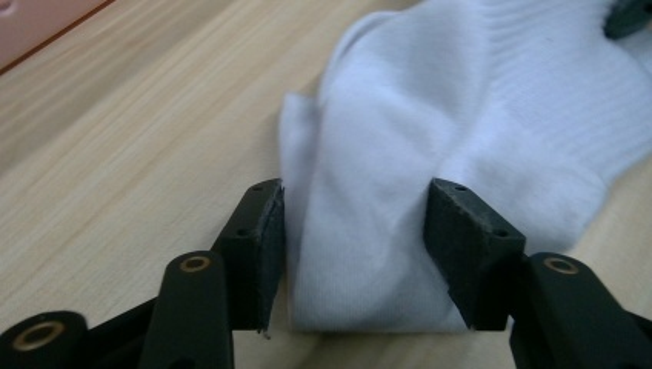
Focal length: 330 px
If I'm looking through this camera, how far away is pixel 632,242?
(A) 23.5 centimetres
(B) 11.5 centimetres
B
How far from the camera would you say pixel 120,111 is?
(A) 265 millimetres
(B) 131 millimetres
B
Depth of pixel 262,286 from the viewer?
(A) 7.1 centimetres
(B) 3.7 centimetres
A
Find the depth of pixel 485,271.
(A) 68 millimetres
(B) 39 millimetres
A
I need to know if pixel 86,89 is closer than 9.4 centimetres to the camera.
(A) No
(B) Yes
A
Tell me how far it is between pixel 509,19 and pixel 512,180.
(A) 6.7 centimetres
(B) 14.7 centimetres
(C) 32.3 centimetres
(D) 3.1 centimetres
A
